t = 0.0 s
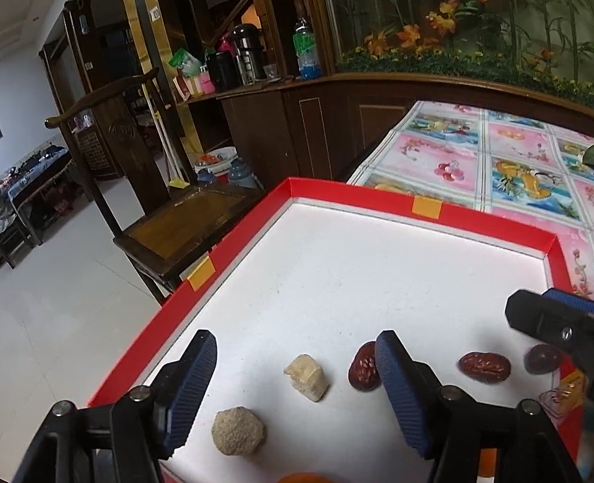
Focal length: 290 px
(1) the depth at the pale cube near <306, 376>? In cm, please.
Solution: 13.2 cm
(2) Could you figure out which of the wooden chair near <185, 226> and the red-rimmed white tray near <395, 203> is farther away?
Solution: The wooden chair
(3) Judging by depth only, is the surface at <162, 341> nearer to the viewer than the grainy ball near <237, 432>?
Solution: No
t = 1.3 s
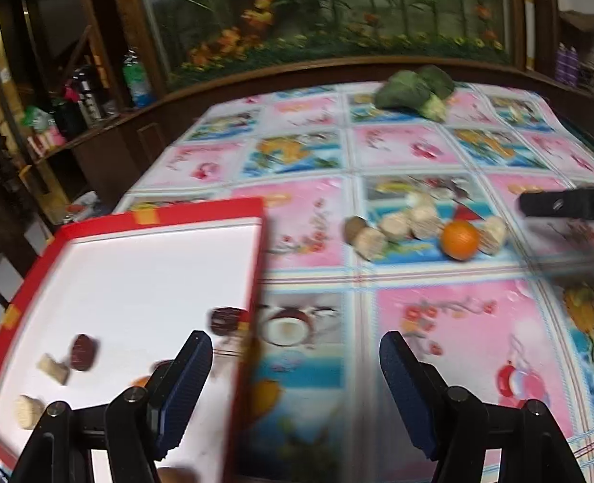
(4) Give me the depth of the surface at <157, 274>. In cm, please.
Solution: 22.8 cm
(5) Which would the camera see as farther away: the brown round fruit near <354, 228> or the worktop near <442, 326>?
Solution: The brown round fruit
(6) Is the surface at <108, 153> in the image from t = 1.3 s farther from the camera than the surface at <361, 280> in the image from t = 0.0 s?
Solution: Yes
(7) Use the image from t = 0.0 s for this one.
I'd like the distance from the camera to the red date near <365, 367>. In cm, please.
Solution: 13.8 cm
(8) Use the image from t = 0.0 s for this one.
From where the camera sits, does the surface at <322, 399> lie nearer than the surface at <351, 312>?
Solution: Yes
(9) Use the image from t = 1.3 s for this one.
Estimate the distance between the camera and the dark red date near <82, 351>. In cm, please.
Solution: 15.7 cm
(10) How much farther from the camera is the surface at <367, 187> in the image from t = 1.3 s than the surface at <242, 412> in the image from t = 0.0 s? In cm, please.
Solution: 16.1 cm
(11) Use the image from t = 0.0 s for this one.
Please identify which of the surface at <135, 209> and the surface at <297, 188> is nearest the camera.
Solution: The surface at <297, 188>
